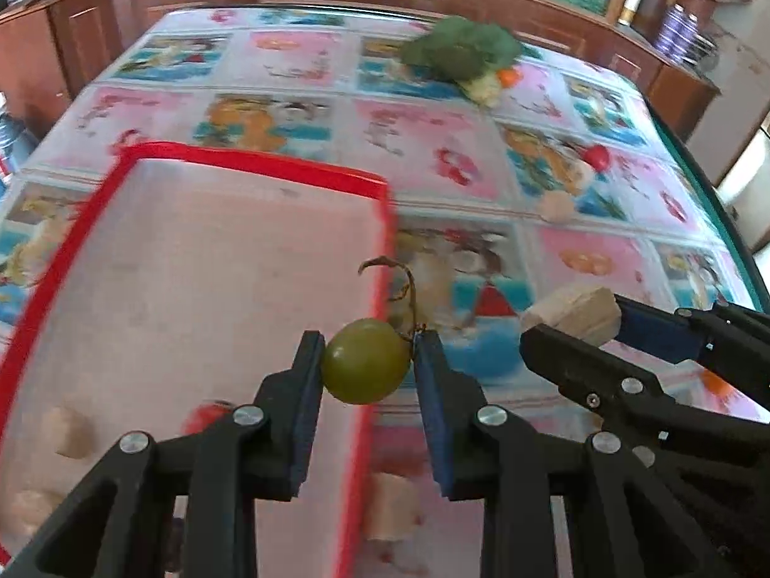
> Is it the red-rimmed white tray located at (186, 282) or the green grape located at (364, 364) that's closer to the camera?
Closer: the green grape
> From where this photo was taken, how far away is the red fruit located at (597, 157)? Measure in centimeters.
Approximately 33.4 centimeters.
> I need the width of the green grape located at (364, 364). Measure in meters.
0.027 meters
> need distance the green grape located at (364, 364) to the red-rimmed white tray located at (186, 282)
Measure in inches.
My estimate is 6.0 inches.
